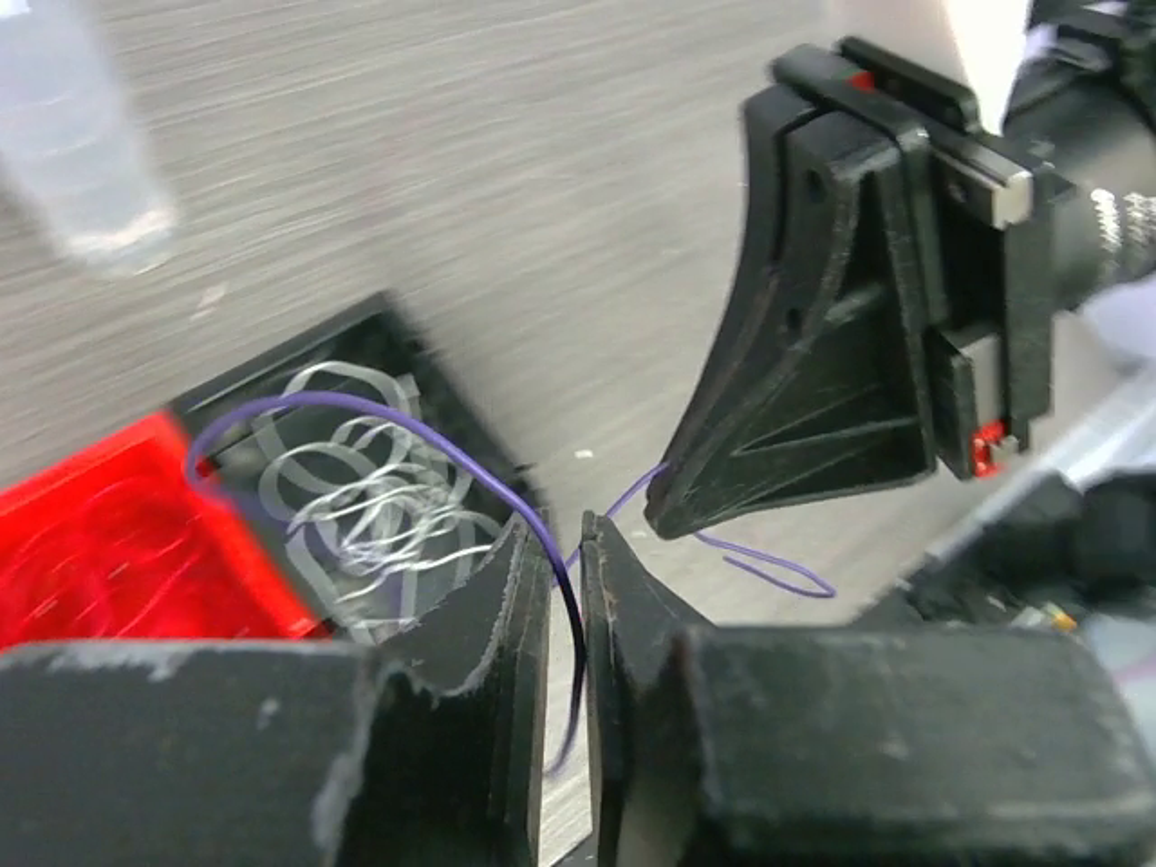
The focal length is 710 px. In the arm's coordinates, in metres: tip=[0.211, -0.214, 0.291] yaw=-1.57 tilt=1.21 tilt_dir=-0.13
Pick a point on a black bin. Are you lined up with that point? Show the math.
Black bin: pixel (389, 327)
Where the gripper would land if lowered vertically: (413, 612)
Error right in the image ≈ -0.029 m
Error up in the image ≈ 0.137 m
Image right, in the arm's axes = (cos(yaw), sin(yaw)) = (cos(-1.57), sin(-1.57)) = (0.001, -1.000)
Image up, in the arm's axes = (-sin(yaw), cos(yaw)) = (1.000, 0.001)
Move = error right × image right + error up × image up = -0.029 × (0.001, -1.000) + 0.137 × (1.000, 0.001) = (0.137, 0.029) m
Goal = tip + move = (0.211, -0.214) + (0.137, 0.029) = (0.348, -0.185) m
Distance to move = √(0.137² + 0.029²) = 0.140 m
Lined up (within 0.02 m)? 0.140 ≥ 0.02, so no
